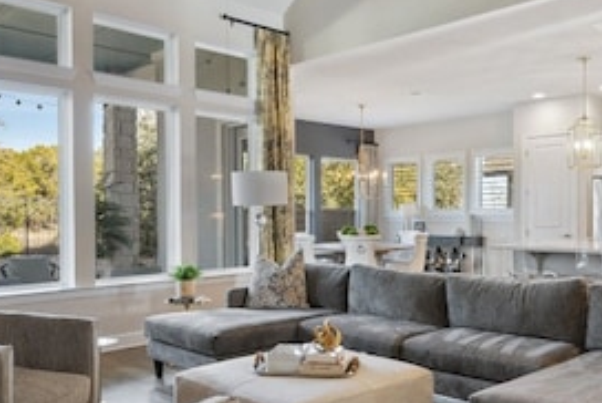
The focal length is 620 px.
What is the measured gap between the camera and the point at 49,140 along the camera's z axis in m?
5.77

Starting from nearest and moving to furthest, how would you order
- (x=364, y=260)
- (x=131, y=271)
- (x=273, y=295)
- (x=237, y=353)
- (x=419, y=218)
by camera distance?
1. (x=237, y=353)
2. (x=273, y=295)
3. (x=131, y=271)
4. (x=364, y=260)
5. (x=419, y=218)

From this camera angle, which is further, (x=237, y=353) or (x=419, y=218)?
(x=419, y=218)

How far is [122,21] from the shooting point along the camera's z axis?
20.1 feet

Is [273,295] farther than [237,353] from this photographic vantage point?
Yes

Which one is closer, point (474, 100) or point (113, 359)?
point (113, 359)

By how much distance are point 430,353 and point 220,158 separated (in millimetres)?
4187

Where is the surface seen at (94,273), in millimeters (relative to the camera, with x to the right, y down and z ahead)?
(-1864, 670, 5837)

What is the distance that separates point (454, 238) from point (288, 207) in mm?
4553

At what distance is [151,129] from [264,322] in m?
2.83

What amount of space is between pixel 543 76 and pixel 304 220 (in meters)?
4.99

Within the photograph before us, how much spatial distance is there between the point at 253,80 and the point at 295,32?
74cm

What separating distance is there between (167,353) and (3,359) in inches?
83.9

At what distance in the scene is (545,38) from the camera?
570 centimetres

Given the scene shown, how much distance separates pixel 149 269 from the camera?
21.1ft

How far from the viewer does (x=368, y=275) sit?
4848mm

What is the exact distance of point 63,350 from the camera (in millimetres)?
3251

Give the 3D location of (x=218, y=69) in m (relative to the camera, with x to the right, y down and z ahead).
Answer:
(-0.89, -1.45, 7.07)

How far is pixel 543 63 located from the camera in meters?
6.66

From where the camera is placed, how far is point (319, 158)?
438 inches

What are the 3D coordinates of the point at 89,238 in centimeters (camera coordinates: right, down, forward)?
(-189, 34, 580)

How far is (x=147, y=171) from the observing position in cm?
642

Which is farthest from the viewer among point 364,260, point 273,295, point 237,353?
point 364,260
